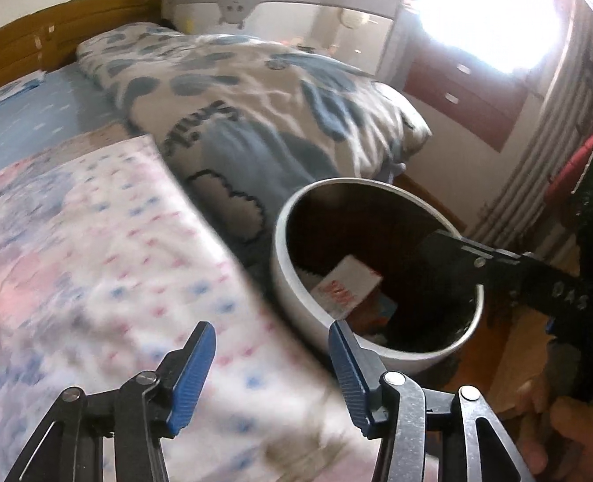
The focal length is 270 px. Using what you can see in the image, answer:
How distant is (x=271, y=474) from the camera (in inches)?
4.05

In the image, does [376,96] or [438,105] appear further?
[438,105]

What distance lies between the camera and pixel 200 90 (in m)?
0.41

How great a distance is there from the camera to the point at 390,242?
1.045ft

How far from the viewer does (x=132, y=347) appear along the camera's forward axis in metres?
0.14

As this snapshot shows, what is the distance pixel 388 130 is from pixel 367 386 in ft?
1.61

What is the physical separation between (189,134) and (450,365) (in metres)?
0.42

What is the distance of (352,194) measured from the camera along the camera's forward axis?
291mm

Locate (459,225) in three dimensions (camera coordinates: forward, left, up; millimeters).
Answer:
(1364, -940, 104)

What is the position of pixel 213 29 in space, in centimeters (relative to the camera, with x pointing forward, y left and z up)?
(112.1, 42.0, 119.5)

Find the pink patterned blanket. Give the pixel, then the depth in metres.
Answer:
[115, 277], 0.165 metres

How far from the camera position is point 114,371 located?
0.12 m

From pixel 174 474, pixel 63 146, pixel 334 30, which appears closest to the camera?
pixel 174 474

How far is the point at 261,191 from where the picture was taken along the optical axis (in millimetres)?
353

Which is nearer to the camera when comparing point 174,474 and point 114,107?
point 174,474

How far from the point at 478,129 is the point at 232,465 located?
1567 millimetres

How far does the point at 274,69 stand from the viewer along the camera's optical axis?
1.602ft

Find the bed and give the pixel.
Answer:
(18, 135)
